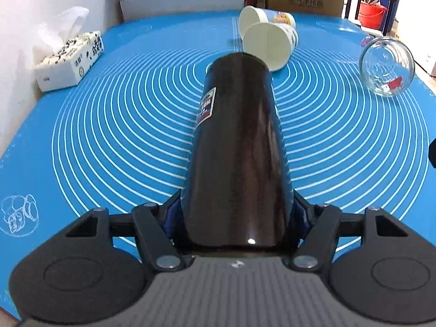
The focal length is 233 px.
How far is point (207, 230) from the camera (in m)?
0.090
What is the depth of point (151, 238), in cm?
7.0
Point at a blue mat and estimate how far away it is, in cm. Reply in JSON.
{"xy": [96, 121], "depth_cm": 24.3}
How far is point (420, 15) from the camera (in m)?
1.326
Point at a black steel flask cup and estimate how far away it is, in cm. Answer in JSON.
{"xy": [237, 146], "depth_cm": 12.1}
